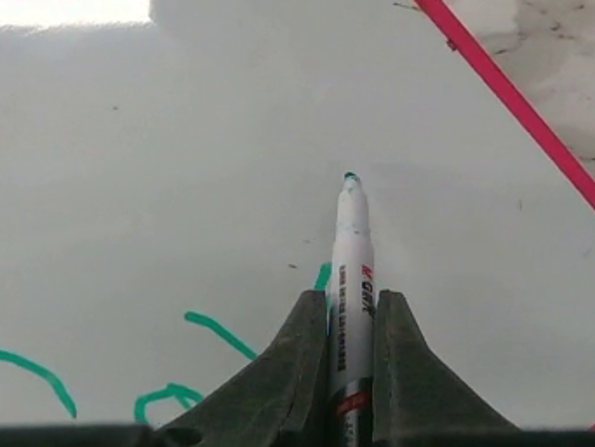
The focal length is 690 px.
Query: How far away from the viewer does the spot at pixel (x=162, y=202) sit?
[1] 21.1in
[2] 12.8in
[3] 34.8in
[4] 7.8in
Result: 4
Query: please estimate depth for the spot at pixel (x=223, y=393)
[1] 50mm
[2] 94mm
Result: 2
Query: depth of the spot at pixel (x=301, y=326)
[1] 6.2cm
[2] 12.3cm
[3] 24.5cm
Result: 2
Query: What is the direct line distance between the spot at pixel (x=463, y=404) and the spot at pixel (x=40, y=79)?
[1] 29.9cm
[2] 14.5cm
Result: 2
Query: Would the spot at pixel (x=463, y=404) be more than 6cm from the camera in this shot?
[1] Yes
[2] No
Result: 1
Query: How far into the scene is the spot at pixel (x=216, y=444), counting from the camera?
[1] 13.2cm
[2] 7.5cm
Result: 2
